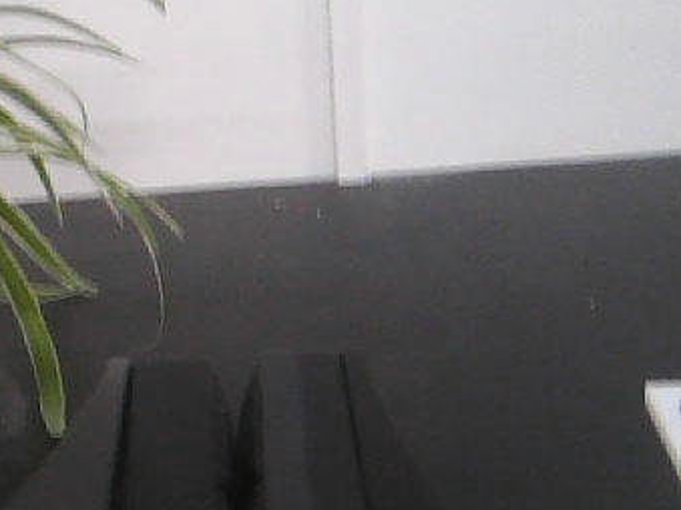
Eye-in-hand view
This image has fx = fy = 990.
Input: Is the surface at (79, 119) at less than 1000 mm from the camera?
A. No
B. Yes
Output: B
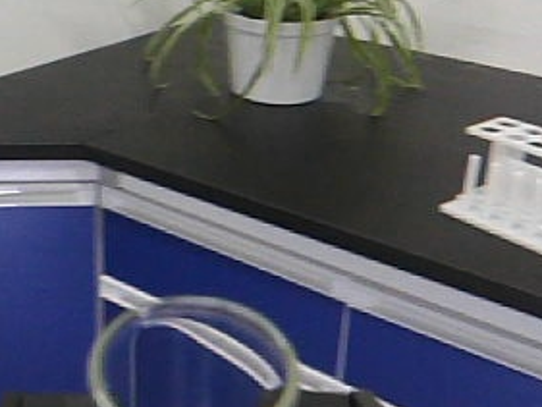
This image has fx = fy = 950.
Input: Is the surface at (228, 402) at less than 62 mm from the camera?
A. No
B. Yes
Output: A
